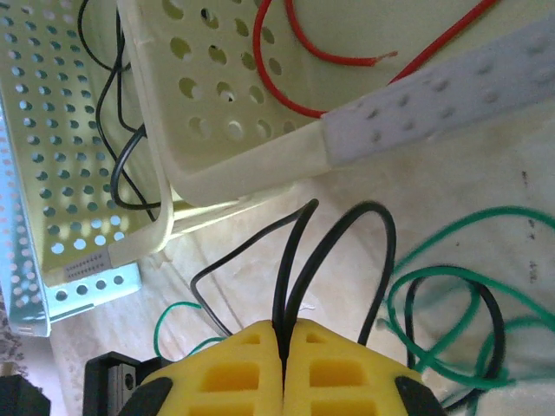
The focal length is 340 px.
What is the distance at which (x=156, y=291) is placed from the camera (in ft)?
1.027

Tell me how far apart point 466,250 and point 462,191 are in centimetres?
2.3

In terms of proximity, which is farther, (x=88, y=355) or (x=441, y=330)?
(x=88, y=355)

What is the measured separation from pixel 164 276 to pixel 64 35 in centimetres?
23.6

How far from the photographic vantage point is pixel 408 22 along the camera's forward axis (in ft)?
0.431

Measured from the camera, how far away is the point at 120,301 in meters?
0.376

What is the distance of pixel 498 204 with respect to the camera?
0.121 metres

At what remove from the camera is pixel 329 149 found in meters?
0.070

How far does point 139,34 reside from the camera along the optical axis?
11.4 centimetres

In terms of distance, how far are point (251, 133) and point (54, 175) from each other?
0.219 m

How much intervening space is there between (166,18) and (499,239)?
0.469ft

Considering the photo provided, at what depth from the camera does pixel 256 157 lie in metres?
0.084

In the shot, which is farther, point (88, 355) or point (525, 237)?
point (88, 355)

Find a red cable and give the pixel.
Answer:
[342, 60]

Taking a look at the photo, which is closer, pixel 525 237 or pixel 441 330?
pixel 525 237

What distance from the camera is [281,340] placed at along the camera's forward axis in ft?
0.264

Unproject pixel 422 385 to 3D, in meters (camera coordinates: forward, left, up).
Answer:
(0.061, -0.026, -0.031)

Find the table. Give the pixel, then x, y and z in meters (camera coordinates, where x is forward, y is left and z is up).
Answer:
(486, 173), at (0.123, -0.076, 0.014)

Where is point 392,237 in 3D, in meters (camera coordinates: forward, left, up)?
(0.146, -0.049, -0.011)

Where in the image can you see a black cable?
(375,208)
